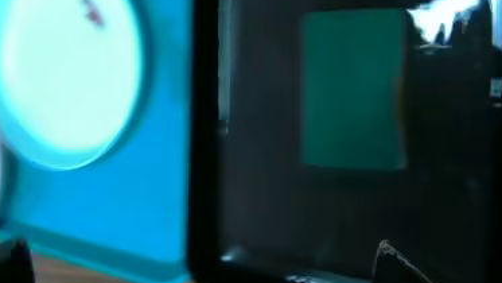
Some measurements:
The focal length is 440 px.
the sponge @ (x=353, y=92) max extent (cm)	9.1
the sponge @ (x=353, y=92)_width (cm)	5.4
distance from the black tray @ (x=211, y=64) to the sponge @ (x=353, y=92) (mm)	100
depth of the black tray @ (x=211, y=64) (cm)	31.0
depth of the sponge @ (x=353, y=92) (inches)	10.0
